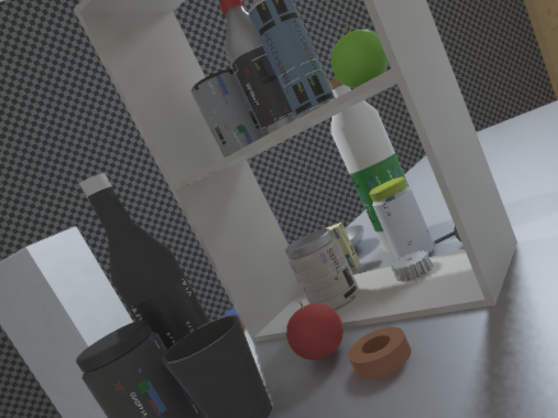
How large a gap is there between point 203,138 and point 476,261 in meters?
0.45

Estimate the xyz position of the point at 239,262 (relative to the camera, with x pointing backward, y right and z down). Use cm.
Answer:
(-70.4, -5.9, 8.3)

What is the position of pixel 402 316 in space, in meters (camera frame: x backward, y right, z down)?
(-0.518, 0.146, 0.127)

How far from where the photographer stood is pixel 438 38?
1.765 feet

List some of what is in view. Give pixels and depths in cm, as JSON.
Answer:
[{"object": "bottle", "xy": [254, 68], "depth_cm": 61.1}, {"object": "can", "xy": [227, 111], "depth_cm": 64.8}, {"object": "jar", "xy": [141, 394], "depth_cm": 45.7}]

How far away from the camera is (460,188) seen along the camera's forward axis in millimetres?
460

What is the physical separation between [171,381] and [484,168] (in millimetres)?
438

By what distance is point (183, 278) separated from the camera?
56.7 centimetres

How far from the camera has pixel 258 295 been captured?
712 mm

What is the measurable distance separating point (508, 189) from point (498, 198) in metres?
0.29

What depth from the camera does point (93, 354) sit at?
0.46 meters

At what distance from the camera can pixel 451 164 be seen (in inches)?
18.07

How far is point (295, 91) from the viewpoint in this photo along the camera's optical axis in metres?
0.53

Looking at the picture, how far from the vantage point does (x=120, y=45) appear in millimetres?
667

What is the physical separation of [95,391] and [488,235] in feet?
1.46
